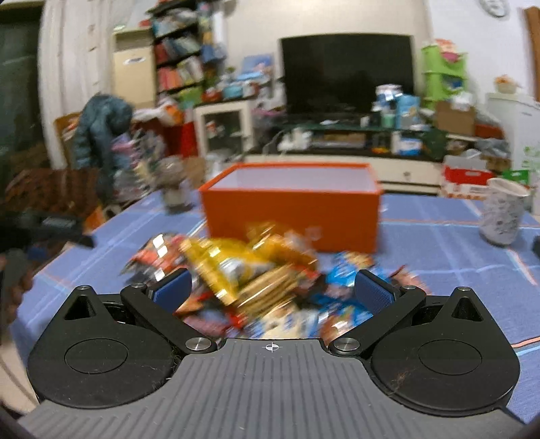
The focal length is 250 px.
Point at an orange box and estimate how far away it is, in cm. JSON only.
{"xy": [329, 202], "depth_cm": 33.8}
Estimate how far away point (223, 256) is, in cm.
26.8
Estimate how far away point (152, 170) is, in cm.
151.5
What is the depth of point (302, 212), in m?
0.353
